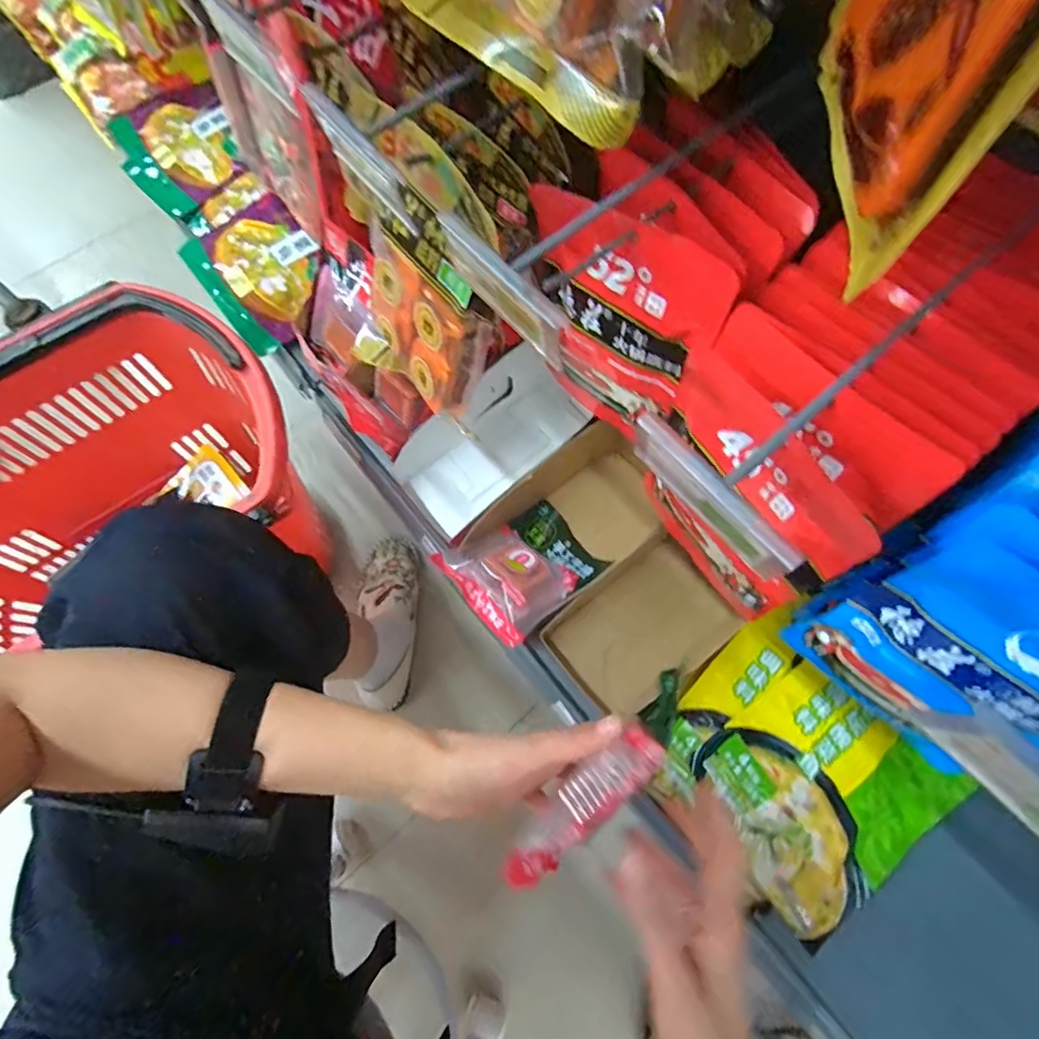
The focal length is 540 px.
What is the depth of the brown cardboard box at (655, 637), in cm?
58.5
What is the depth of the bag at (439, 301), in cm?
48.1
